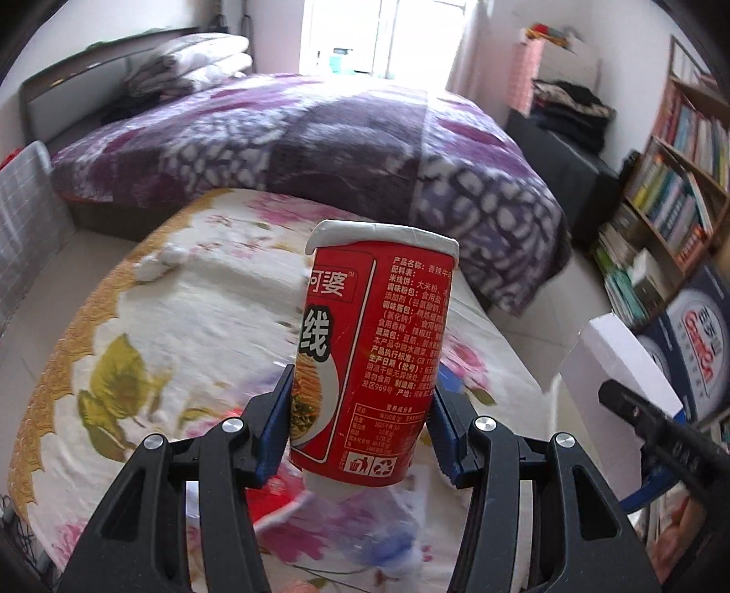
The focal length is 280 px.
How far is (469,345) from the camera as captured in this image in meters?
0.31

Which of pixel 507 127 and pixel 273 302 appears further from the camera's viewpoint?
pixel 507 127

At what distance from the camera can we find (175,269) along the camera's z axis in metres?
0.32

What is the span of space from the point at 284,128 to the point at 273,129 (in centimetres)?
2.1

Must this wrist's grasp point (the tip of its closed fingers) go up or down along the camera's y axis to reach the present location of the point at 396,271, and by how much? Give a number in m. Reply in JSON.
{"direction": "up", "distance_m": 0.044}

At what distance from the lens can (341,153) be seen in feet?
1.36

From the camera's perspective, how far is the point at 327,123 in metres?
0.47

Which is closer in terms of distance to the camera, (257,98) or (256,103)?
(256,103)

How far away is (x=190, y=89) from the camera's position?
0.94 metres

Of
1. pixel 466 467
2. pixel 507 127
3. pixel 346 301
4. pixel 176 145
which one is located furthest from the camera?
pixel 507 127

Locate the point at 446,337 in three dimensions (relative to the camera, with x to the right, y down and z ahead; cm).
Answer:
(9.8, 4.0, 30.6)

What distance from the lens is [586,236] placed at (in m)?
0.89

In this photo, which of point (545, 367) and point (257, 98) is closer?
point (545, 367)

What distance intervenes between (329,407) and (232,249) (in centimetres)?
31.3

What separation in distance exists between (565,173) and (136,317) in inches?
59.94

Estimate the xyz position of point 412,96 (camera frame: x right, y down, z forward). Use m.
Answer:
(0.207, -0.802, 0.869)

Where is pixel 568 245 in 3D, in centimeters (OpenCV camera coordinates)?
(42.4, -11.5, 44.7)

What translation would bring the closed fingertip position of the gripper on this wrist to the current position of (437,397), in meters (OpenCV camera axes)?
(0.028, -0.001, -0.038)

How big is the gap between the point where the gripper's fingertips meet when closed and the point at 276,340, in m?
0.17

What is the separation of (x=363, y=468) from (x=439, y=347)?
48 mm

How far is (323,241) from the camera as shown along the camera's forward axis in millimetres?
91

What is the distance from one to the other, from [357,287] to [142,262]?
1.172ft

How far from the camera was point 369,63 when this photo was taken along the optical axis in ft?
5.66

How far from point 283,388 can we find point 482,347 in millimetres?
280

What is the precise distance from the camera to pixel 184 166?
0.46 meters

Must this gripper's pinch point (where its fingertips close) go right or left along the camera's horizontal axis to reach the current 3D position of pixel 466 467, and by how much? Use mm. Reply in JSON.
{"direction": "right", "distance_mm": 29}

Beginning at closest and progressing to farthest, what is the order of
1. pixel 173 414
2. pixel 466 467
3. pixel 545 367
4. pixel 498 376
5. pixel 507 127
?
pixel 466 467 → pixel 173 414 → pixel 498 376 → pixel 545 367 → pixel 507 127
